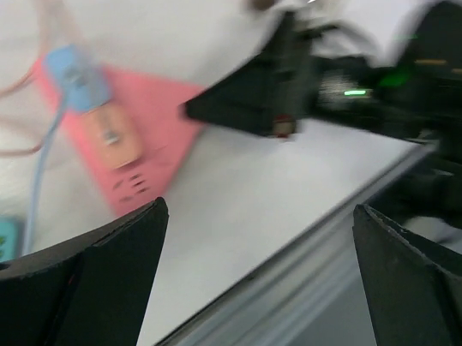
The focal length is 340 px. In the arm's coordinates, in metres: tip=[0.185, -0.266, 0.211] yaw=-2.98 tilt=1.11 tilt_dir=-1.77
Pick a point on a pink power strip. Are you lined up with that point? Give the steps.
Pink power strip: at (149, 98)
Spot straight below the gripper: (143, 208)
Gap right in the image ≈ -0.012 m
Gap up in the image ≈ 0.090 m
Image right, in the arm's axes = (cos(yaw), sin(yaw)) = (cos(-2.98), sin(-2.98)) = (-0.987, -0.161)
Image up, in the arm's axes = (-sin(yaw), cos(yaw)) = (0.161, -0.987)
Move = gap right × image right + gap up × image up = -0.012 × (-0.987, -0.161) + 0.090 × (0.161, -0.987) = (0.026, -0.087) m
New position = tip + move = (0.185, -0.266) + (0.026, -0.087) = (0.211, -0.353) m
Distance to move = √(0.026² + (-0.087)²) = 0.091 m
Lined up (within 0.02 m)? 0.091 ≥ 0.02, so no
